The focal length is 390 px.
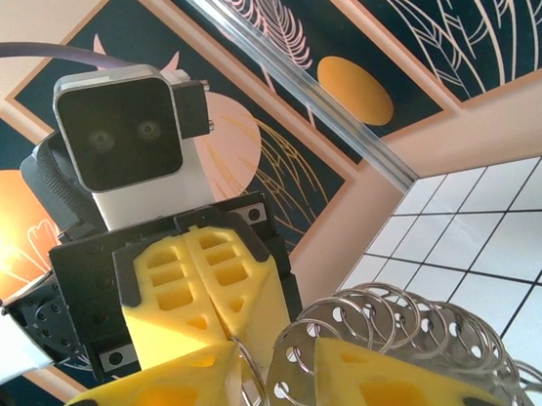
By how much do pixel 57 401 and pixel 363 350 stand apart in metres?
0.75

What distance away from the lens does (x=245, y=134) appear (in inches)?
32.31

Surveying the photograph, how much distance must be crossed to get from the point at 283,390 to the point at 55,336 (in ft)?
0.70

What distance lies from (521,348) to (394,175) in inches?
21.58

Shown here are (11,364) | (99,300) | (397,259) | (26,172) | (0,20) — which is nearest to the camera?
(99,300)

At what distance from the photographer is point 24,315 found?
254 millimetres

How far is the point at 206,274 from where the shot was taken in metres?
0.12

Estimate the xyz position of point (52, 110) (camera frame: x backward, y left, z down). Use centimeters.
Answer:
(-73.6, 41.8, -17.6)

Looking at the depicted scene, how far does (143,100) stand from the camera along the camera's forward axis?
14.9 cm

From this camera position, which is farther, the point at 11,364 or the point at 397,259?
the point at 397,259

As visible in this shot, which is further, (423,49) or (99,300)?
(423,49)

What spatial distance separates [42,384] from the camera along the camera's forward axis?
25.45 inches

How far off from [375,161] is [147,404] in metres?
0.85

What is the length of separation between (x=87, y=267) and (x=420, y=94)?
618 millimetres

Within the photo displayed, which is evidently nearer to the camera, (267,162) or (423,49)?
(423,49)

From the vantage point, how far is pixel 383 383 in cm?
6.9

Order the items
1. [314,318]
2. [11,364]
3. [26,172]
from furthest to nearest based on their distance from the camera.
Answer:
[11,364] > [26,172] > [314,318]

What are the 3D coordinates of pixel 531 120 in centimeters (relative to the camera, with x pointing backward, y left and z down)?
(-53.2, -35.9, -11.3)

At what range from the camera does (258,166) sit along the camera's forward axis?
823 mm

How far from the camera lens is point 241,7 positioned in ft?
2.53

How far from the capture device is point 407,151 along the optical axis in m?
0.81

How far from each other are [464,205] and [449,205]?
0.120 ft

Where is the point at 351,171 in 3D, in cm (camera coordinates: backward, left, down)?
(-86.6, -17.9, -7.1)
